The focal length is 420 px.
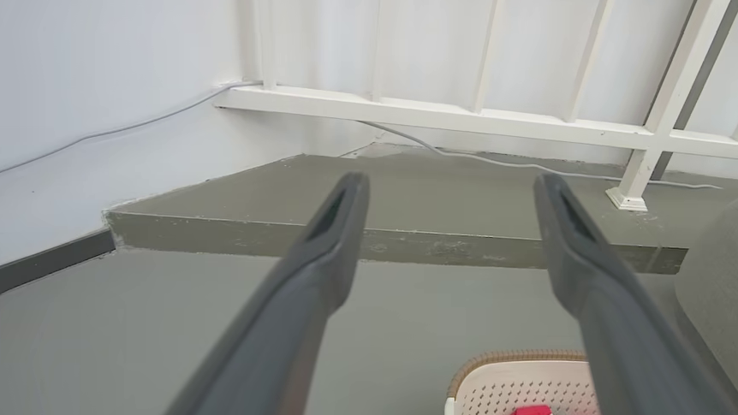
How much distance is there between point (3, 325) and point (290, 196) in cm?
43.8

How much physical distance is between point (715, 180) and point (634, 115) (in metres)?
0.275

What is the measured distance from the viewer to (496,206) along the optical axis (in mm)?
829

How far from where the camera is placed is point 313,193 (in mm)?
833

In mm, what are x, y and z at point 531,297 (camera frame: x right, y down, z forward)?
(289, 162, 734)

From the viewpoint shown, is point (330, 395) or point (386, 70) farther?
point (386, 70)

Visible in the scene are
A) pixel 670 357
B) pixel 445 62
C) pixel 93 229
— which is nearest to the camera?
pixel 670 357

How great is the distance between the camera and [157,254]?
0.788m

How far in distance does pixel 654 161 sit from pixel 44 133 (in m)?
1.047

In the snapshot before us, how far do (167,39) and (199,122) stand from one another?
0.499 ft

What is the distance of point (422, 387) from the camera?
1.984ft

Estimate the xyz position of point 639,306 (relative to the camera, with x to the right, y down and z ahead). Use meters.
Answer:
(0.046, 0.017, 0.067)

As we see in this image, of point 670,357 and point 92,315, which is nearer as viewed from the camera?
point 670,357

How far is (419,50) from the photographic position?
93.8cm

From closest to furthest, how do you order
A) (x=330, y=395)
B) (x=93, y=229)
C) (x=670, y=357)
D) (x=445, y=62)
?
(x=670, y=357) → (x=330, y=395) → (x=93, y=229) → (x=445, y=62)

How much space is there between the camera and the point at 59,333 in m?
0.656

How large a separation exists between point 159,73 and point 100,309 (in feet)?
1.193

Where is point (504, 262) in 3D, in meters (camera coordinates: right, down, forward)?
(0.258, 0.105, 0.783)

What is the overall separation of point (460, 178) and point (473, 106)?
204 millimetres

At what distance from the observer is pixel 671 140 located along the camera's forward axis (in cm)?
75.9

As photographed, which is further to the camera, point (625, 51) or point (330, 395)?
point (625, 51)

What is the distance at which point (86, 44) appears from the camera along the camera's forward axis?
23.41 inches

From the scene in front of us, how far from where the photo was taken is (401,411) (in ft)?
1.899
